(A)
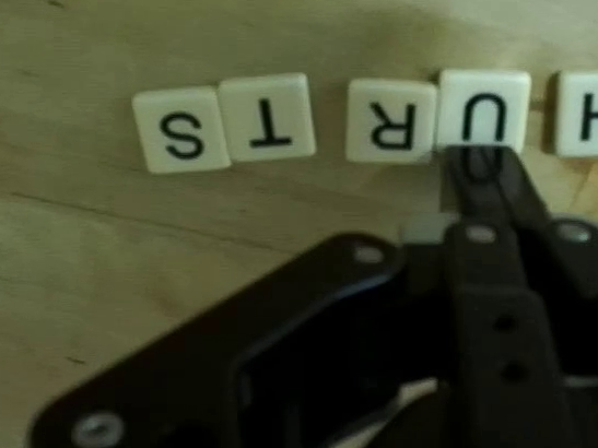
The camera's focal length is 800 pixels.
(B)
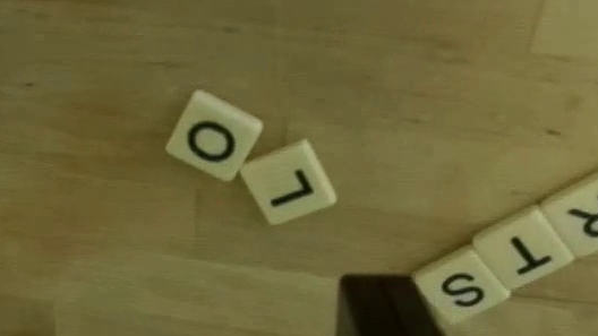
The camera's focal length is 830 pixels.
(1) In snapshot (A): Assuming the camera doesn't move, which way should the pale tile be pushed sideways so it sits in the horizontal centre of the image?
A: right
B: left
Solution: A
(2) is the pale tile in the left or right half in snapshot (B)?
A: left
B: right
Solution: B
